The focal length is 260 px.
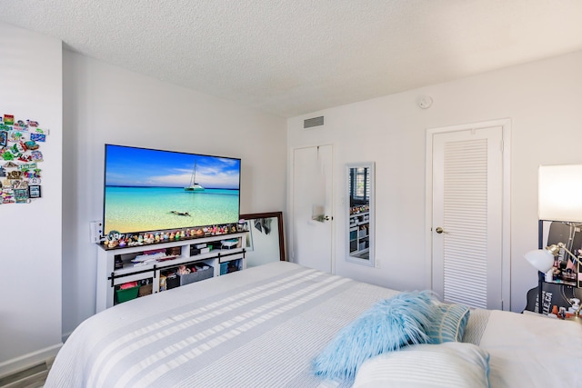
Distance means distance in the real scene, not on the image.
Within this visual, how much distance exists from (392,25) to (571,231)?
2153 millimetres

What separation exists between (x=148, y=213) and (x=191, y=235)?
0.49 meters

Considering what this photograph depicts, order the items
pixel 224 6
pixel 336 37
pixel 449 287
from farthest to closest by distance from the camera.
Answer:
pixel 449 287 > pixel 336 37 > pixel 224 6

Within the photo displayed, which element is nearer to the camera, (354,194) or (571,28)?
(571,28)

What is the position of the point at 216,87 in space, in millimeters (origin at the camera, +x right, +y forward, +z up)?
(-850, 2973, 1221)

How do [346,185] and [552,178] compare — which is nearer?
[552,178]

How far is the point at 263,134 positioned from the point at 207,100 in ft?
3.12

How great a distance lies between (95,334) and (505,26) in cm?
312

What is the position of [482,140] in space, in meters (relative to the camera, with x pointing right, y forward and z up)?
(1.90, 2.57, 0.53)

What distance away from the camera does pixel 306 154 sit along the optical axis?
3.99 m

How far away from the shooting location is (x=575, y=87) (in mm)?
2170

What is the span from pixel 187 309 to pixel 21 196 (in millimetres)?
1615

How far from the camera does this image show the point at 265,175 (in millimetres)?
3934

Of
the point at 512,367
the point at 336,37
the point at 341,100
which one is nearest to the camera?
the point at 512,367

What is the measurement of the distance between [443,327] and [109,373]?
136 centimetres

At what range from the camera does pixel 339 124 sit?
3625mm

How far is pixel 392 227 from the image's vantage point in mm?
3152

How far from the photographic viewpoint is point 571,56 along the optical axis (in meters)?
2.18

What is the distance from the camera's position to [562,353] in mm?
903

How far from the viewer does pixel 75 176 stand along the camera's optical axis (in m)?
2.28

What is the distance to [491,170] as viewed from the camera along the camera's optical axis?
2518 millimetres

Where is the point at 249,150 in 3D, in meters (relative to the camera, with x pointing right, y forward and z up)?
(-0.59, 3.70, 0.62)

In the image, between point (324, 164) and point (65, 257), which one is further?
point (324, 164)
